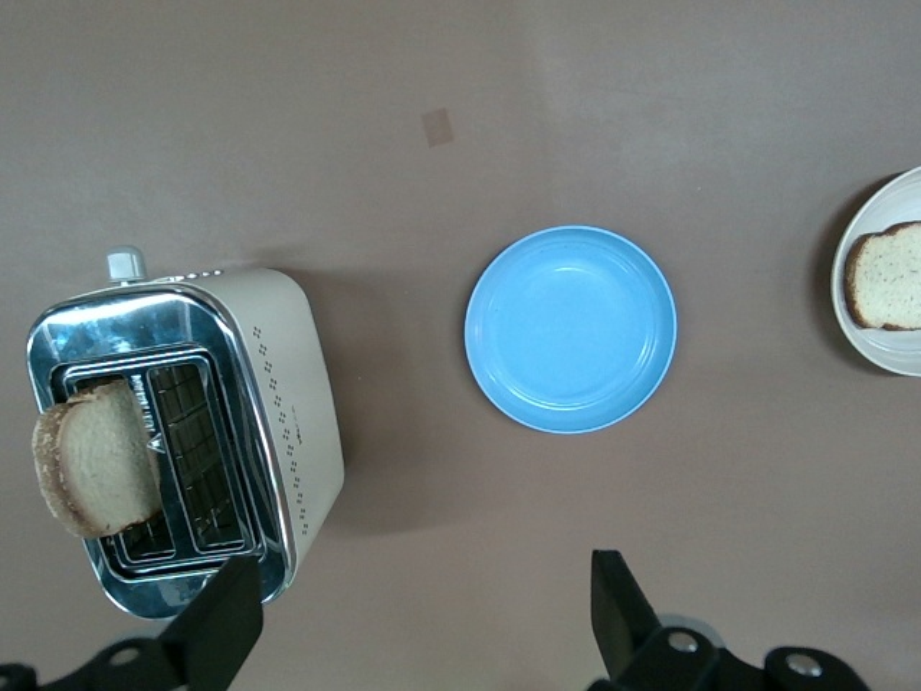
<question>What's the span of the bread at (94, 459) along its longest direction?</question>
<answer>9.8 cm.</answer>
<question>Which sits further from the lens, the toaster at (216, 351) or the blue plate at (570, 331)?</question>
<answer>The blue plate.</answer>
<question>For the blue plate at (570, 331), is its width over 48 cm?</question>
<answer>No.</answer>
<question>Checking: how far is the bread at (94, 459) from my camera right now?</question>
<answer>36.6 cm.</answer>
